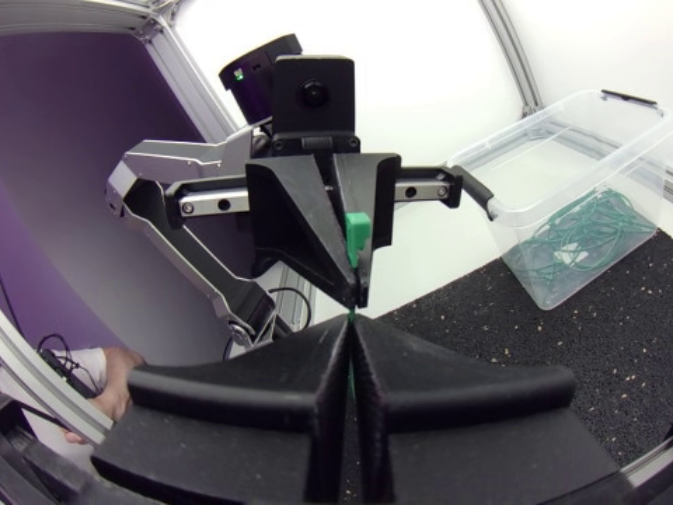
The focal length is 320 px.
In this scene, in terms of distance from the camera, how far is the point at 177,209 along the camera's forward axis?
152mm

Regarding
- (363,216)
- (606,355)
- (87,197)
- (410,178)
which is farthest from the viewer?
(87,197)

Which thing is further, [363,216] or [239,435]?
[363,216]

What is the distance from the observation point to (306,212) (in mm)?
110

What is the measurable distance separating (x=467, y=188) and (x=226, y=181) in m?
0.252

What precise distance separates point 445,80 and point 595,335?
2.111 ft

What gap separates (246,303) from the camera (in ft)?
1.494

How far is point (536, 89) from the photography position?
0.609 m

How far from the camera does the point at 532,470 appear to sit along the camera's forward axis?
0.027 m

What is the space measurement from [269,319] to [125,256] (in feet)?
4.386

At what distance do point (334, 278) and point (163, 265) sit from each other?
5.994 ft

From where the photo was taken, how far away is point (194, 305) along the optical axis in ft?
5.690

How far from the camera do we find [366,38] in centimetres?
60.7

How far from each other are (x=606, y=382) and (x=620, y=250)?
0.178m

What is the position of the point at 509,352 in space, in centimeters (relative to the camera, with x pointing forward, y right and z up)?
(32.5, 20.3, -12.2)

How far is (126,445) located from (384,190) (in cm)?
15.3

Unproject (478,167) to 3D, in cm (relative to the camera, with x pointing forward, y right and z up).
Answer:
(39.0, 19.2, 11.4)

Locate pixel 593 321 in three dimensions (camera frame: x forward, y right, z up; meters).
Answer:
(0.275, 0.296, -0.086)

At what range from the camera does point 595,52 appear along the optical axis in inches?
13.27

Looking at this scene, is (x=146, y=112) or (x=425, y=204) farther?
(x=146, y=112)

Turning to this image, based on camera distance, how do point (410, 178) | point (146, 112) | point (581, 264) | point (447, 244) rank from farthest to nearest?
point (146, 112)
point (447, 244)
point (581, 264)
point (410, 178)

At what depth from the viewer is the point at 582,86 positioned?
1.424ft

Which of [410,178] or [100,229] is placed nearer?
[410,178]
